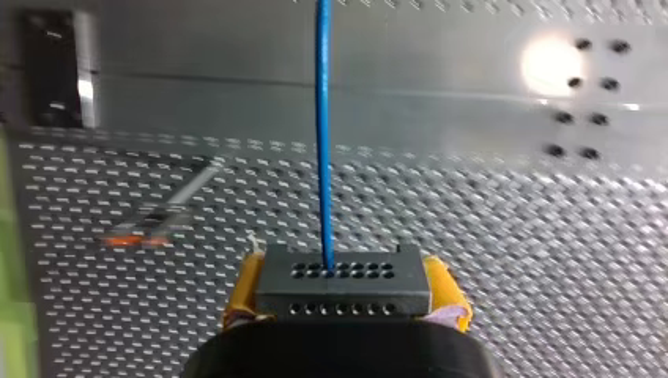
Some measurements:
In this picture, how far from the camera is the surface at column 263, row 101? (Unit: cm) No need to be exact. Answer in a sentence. The surface at column 263, row 101 lies at roughly 41 cm from the camera.
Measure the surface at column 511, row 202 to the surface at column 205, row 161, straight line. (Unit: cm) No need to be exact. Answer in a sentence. Between the surface at column 511, row 202 and the surface at column 205, row 161, the distance is 28 cm.
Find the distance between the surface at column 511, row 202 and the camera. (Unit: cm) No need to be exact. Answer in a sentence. The distance from the camera to the surface at column 511, row 202 is 44 cm.
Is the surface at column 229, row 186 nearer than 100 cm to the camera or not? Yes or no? Yes.
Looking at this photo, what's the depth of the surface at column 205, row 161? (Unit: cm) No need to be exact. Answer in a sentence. The surface at column 205, row 161 has a depth from the camera of 44 cm.
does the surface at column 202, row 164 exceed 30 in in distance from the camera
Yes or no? No.
